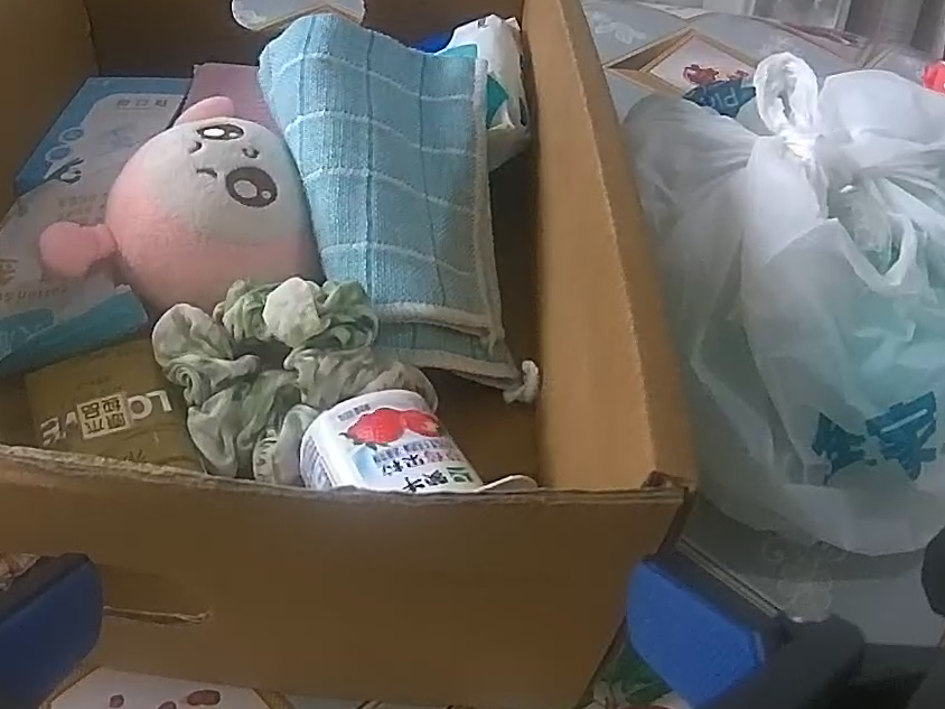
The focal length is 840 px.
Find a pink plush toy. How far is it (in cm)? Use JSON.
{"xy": [207, 210], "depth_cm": 29.5}
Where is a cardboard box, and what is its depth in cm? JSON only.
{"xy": [157, 557], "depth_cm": 18.8}
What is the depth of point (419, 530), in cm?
16.8
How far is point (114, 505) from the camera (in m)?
0.173
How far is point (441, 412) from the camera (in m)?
0.310
